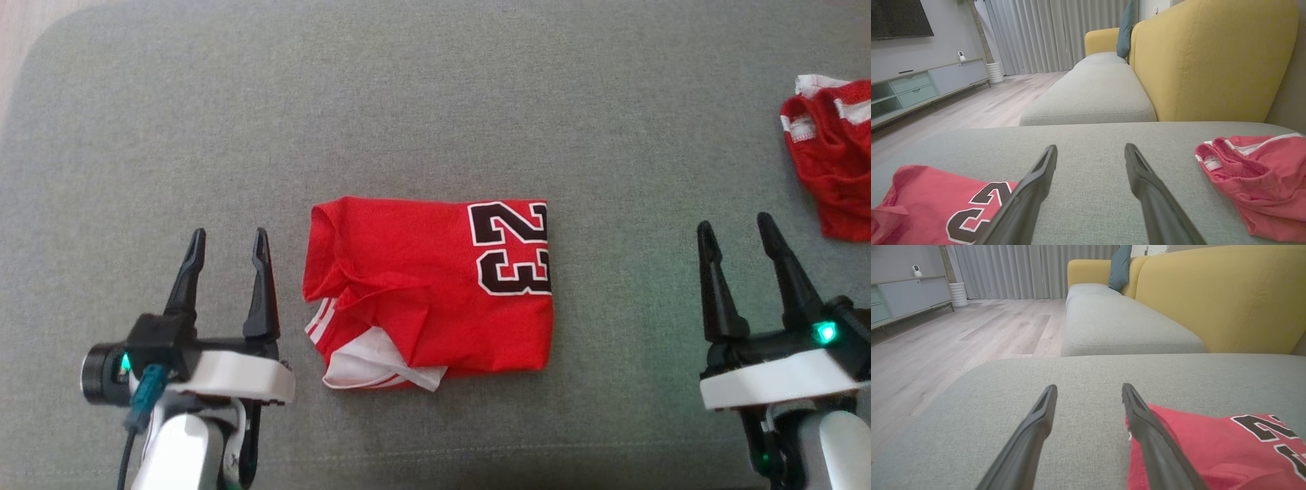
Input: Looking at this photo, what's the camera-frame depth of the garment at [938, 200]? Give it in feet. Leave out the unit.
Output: 0.7
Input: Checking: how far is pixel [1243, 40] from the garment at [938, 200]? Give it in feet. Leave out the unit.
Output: 2.3
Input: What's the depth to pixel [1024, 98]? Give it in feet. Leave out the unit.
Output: 7.0
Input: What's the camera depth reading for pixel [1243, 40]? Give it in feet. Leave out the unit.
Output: 1.3
